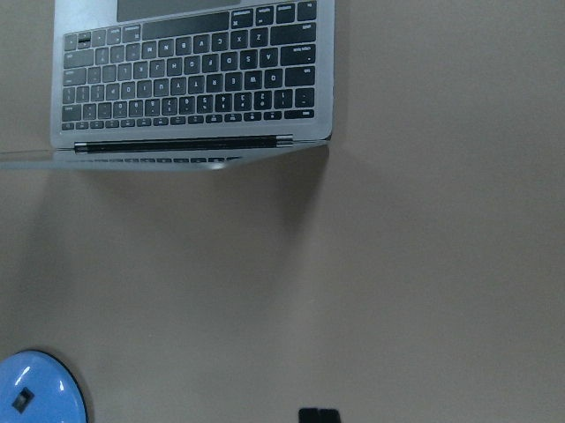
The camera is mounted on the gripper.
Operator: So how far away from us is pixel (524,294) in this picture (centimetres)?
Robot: 30.1 centimetres.
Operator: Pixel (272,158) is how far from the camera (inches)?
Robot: 14.3 inches.
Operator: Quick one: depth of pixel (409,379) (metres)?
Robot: 0.326 metres.
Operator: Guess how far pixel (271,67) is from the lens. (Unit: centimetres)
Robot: 35.5 centimetres.
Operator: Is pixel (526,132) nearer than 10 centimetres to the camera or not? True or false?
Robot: False.
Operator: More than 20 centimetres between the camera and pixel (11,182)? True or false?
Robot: True.
